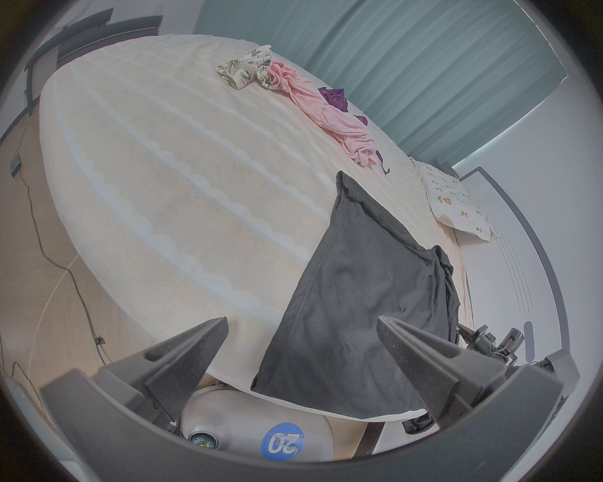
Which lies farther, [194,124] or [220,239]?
[194,124]

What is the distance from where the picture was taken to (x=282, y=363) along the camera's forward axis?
122mm

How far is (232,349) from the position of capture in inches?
4.45

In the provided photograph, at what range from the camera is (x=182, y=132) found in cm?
16.5

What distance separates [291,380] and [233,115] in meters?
0.378

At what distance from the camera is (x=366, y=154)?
371 mm

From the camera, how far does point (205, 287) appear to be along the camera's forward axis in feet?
0.400

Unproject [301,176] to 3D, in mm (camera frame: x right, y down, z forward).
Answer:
(1, -100, 242)

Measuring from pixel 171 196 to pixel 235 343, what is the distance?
0.494ft

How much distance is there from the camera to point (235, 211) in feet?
0.540

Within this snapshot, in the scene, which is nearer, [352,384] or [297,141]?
[352,384]

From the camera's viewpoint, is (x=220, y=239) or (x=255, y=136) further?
(x=255, y=136)

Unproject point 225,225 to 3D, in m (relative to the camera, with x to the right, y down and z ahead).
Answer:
(-0.074, -0.015, 0.153)

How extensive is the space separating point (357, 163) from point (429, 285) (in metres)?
0.353

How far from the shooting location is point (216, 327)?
0.081 meters

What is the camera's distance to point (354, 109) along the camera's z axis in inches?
30.77

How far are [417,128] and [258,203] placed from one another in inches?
66.89

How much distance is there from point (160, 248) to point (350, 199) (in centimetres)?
27.0

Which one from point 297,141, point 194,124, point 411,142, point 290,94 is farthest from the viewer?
point 411,142

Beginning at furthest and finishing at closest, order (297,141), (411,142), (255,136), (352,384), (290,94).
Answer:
(411,142), (290,94), (297,141), (255,136), (352,384)

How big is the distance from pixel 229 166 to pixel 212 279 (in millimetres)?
139

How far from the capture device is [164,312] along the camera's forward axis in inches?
3.91

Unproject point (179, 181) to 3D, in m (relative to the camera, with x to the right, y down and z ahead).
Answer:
(-0.128, -0.063, 0.143)
